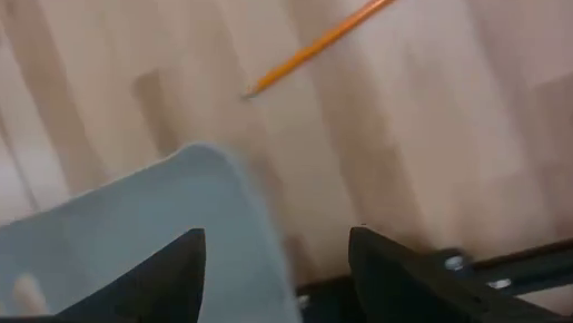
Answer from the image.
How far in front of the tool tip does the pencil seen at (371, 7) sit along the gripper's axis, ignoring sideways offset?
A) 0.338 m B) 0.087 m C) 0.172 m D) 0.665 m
C) 0.172 m
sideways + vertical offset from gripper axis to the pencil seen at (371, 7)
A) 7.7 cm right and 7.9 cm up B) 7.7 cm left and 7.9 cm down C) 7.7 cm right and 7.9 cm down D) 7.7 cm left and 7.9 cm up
A) 7.7 cm right and 7.9 cm up
